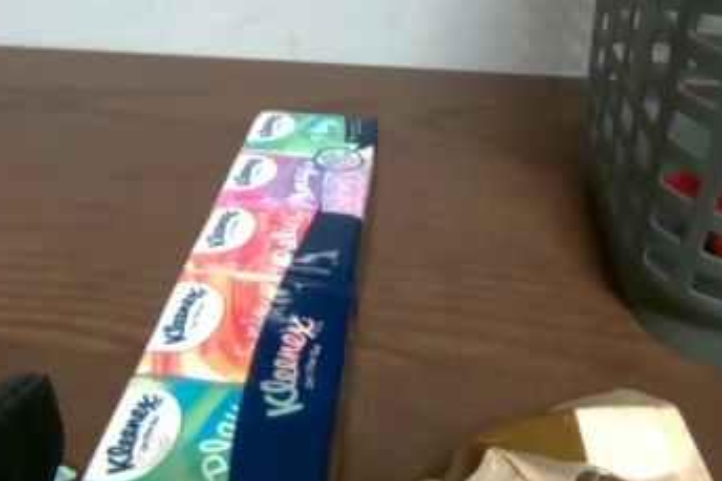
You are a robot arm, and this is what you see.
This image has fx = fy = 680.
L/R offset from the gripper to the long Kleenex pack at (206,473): 54 mm to the left.
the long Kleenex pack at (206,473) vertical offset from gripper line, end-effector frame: 102 mm down.
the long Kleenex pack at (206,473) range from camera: 209 mm.
